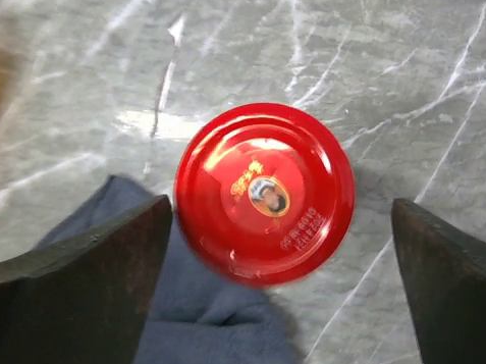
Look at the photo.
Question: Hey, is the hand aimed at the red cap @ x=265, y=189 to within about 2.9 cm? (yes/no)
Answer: yes

